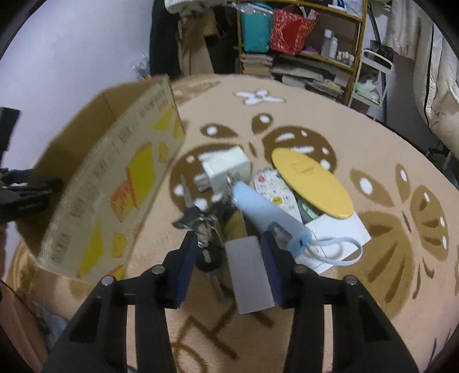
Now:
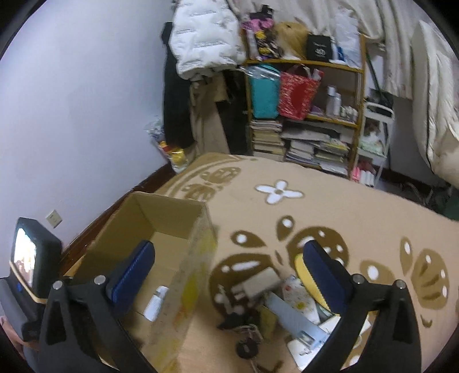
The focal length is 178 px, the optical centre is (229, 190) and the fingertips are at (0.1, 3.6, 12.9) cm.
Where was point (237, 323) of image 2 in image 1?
[195, 216]
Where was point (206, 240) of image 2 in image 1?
[169, 118]
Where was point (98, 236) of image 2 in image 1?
[62, 129]
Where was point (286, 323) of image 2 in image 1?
[253, 212]
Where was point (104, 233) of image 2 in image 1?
[68, 127]
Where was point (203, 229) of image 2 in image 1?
[164, 102]
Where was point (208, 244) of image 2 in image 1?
[171, 124]
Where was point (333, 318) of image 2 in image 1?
[317, 219]
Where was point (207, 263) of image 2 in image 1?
[169, 148]
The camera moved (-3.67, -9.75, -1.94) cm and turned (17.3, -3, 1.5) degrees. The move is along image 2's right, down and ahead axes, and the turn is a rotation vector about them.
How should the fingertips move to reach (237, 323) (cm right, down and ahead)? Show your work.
Match in image 1: (195, 216)
Lens distortion: too large to triangulate
Depth by eye ≈ 19.5 cm
Right of the camera ≈ 1.0 cm
Down from the camera ≈ 18.4 cm
From the fingertips = (right, down, depth) − fingertips = (1.0, 18.4, 19.5) − (0.1, 3.6, 12.9) = (0.9, 14.8, 6.6) cm
If I closed now, would that point be between the fingertips? no
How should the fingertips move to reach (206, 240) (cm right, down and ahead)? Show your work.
Match in image 1: (169, 118)
Lens distortion: too large to triangulate
Depth by eye ≈ 25.1 cm
Right of the camera ≈ -3.3 cm
Down from the camera ≈ 7.3 cm
From the fingertips = (right, down, depth) − fingertips = (-3.3, 7.3, 25.1) − (0.1, 3.6, 12.9) = (-3.4, 3.7, 12.2) cm
If I closed now, would that point be between the fingertips? no
